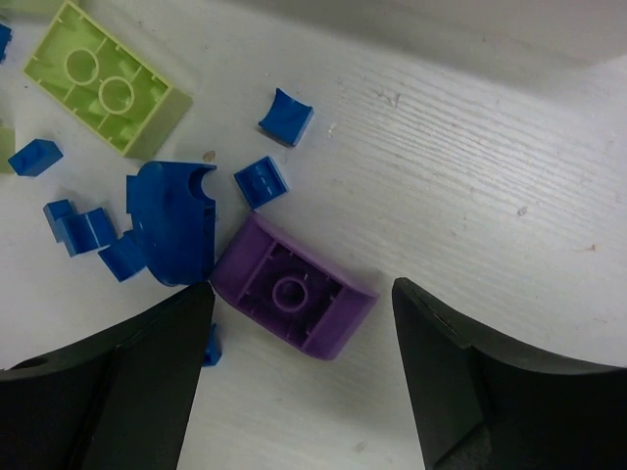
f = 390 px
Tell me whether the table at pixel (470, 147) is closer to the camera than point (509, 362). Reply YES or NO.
NO.
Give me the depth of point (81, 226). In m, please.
~0.157 metres.
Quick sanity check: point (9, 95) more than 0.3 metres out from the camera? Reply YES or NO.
NO.
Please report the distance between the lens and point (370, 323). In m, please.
~0.165 metres.
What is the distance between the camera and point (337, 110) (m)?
~0.154 metres.
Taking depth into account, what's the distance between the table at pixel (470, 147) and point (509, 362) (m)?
~0.106 metres.
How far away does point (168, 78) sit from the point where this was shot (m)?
~0.155 metres.
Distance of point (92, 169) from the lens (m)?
~0.162 metres.
